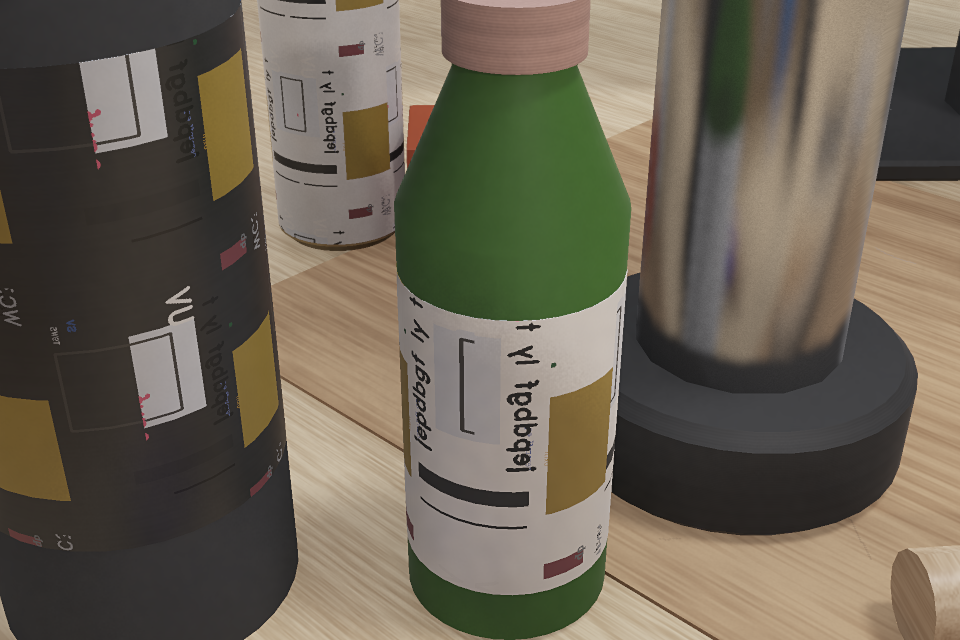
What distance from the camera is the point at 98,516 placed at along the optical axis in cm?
25.3

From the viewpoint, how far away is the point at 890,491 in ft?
1.106

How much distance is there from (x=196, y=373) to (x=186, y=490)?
2.9cm

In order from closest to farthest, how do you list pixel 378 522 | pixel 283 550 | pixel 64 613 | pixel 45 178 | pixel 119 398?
pixel 45 178 → pixel 119 398 → pixel 64 613 → pixel 283 550 → pixel 378 522

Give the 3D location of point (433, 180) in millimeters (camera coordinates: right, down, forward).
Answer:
(-10, -29, 239)

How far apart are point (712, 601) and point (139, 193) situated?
0.575ft

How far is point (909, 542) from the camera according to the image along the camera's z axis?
1.044ft

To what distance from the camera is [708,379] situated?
0.320 metres

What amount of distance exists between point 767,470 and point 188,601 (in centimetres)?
14.9

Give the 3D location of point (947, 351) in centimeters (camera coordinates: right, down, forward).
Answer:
(16.2, 1.1, 40.3)

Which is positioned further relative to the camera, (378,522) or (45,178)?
(378,522)

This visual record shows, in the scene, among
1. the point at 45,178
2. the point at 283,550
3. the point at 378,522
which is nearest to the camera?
the point at 45,178

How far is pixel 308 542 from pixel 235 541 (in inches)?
1.88

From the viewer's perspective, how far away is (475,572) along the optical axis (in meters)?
0.278

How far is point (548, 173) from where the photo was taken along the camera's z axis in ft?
0.761

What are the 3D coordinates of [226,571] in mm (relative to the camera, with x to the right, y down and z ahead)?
(-60, 59, 275)

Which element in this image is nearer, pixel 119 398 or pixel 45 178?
pixel 45 178

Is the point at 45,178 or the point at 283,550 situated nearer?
the point at 45,178

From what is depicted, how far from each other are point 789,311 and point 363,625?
13.6 cm

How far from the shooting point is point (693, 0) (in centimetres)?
27.8

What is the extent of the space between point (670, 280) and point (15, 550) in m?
0.177

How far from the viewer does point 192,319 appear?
24.1cm

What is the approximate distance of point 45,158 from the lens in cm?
21.1
